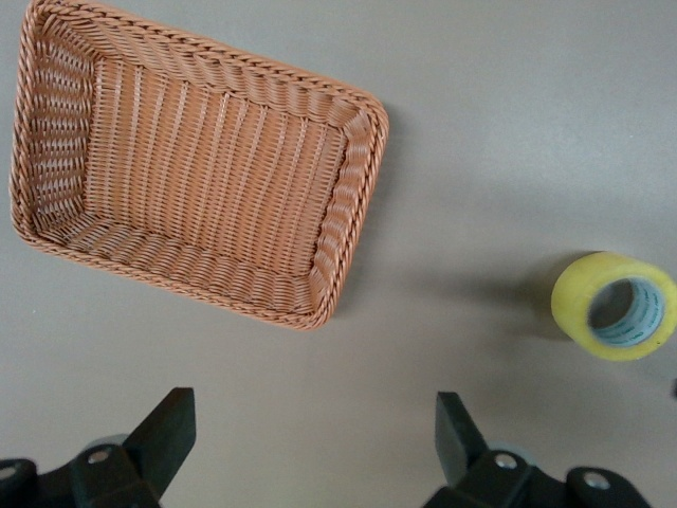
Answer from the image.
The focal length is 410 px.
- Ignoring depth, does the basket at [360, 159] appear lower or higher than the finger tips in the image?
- In the image, the basket at [360, 159] appears higher than the finger tips.
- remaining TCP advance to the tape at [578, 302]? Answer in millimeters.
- Close to 271 millimeters.
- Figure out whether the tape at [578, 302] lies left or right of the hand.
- Hmm, right.
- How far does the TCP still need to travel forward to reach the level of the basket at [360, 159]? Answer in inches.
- 10.0 inches or so.
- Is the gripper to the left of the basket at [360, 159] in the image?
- yes
